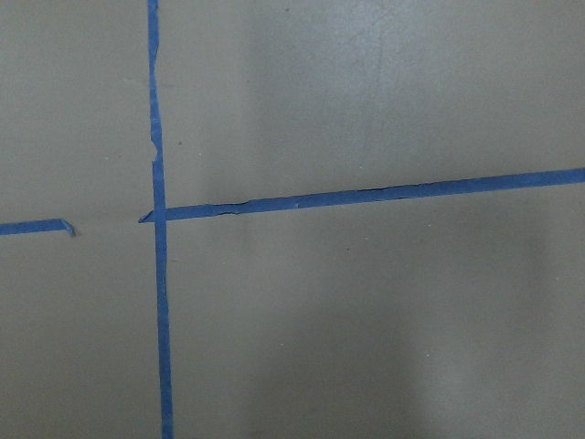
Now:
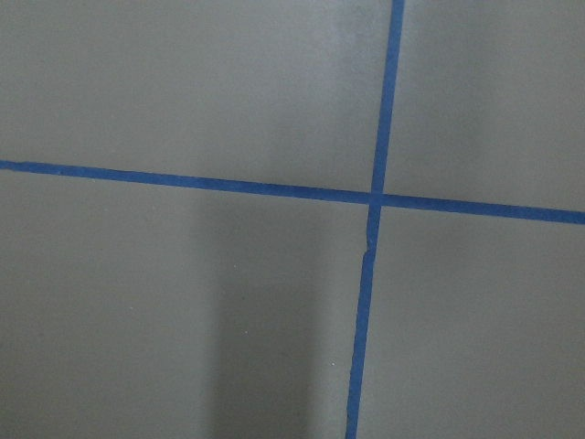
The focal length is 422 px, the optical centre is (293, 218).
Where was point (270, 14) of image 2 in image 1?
out of view
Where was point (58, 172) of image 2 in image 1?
[294, 206]
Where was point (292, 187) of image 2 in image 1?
out of view
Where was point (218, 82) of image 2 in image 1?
[477, 65]
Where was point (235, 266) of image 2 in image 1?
[550, 278]
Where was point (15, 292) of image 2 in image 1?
[263, 360]
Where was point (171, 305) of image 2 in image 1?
[474, 342]
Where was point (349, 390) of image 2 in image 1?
out of view
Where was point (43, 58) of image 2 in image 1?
[249, 80]
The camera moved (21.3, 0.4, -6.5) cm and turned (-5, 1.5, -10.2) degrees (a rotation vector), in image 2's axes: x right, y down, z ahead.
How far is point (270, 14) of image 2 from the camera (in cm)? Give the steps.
Match in image 1: out of view, so can't triangulate
Depth by eye ≈ 36.5 cm
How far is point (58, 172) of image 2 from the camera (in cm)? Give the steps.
Match in image 1: (294, 206)
Lens distortion: small
Without the rotation = (294, 206) rotated by (5, -1.5, 10.2) degrees = (288, 169)
Parallax in x = 288 − 58 = 230 px
Pixels from centre = 288 − 293 = -5 px
Depth = (focal length × move right − pixels from centre × move ahead) / parallax = (422 × 21.3 − (-5) × (-6.5)) / 230 = (8988.6 − 32.5) / 230 = 8956.1 / 230 = 38.9 cm
